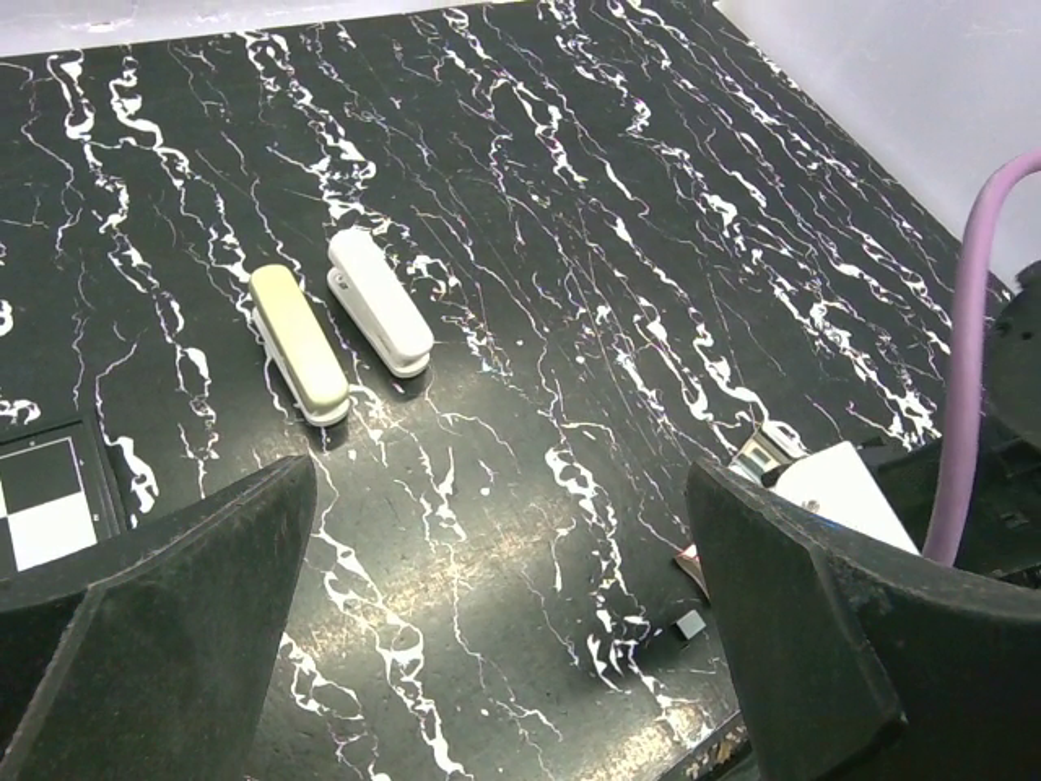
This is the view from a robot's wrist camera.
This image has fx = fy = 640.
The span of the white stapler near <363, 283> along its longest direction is 10.9cm.
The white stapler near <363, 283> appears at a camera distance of 43.0cm.
